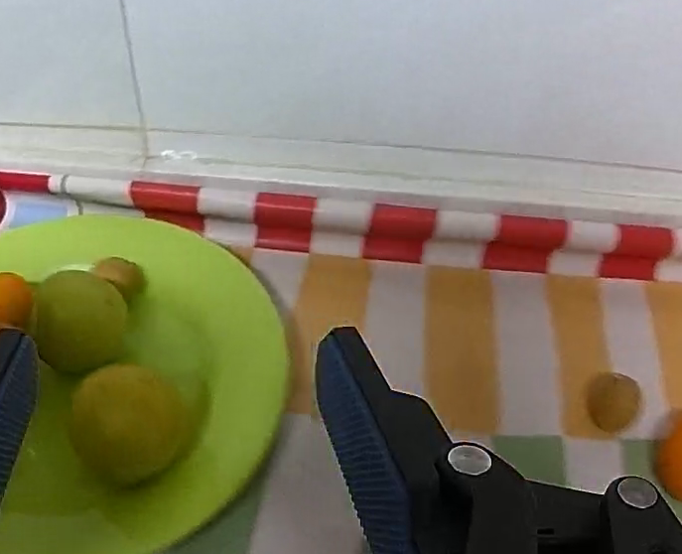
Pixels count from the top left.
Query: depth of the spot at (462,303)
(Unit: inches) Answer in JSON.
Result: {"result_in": 13.4}
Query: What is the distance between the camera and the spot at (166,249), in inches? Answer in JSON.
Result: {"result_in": 13.1}
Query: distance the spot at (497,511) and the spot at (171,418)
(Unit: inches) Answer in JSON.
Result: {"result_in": 7.2}
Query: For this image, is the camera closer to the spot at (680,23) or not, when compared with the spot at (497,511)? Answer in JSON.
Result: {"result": false}
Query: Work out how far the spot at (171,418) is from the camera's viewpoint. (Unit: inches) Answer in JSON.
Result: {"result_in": 9.2}
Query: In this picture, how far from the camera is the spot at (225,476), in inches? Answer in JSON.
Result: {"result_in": 9.4}
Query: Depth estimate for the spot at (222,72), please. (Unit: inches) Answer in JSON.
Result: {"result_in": 12.3}
